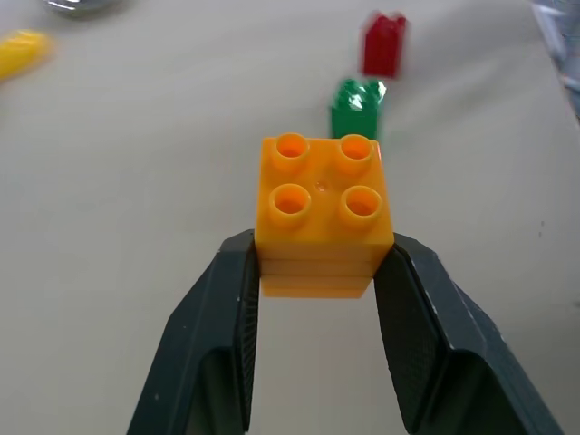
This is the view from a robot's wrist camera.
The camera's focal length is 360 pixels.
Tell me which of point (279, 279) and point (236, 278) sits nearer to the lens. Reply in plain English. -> Point (236, 278), it seems.
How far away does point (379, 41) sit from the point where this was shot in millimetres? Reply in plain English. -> Roughly 292 mm from the viewpoint.
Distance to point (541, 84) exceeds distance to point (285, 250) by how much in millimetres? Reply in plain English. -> I'd say 188 mm.
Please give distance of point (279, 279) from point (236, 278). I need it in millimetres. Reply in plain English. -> Somewhere around 30 mm.
